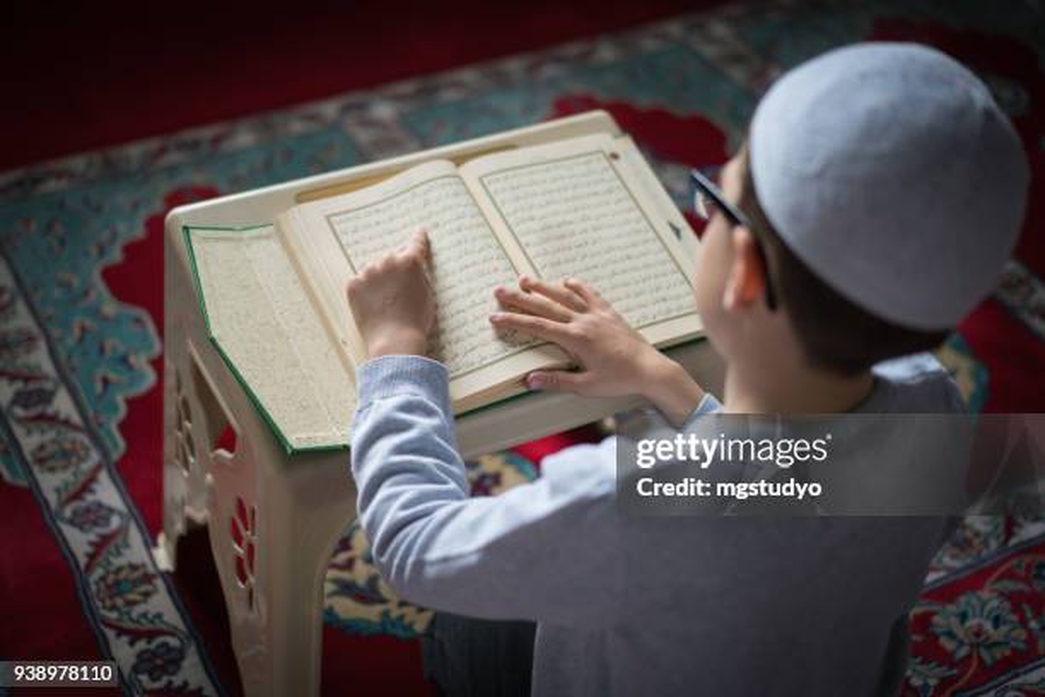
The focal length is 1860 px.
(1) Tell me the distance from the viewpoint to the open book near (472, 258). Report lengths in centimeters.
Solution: Approximately 151.1 cm.
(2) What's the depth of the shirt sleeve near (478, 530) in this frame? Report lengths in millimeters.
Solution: It's 1267 mm away.
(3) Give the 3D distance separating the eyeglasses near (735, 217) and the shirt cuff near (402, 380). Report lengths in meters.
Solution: That's roughly 0.307 m.
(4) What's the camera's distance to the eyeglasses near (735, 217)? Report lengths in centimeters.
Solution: Maybe 121.1 cm.
